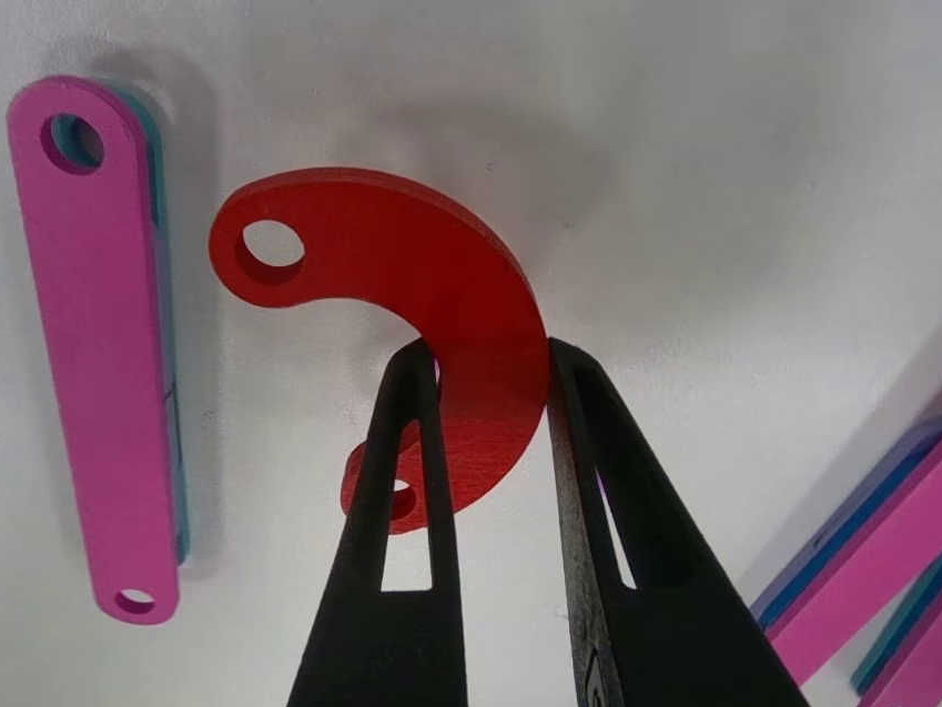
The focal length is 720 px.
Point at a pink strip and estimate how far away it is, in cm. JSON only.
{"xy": [87, 203], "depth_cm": 11.5}
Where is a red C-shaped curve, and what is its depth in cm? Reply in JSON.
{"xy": [407, 253], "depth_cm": 10.9}
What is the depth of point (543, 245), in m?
0.134
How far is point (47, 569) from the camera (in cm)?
18.6
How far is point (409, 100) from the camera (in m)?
0.118
